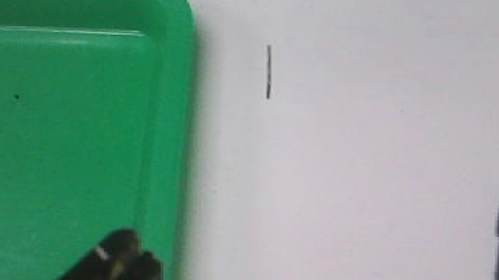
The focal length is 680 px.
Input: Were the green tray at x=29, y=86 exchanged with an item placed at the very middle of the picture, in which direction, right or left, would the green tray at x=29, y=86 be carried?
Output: right
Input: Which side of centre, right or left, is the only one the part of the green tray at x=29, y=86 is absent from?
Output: right
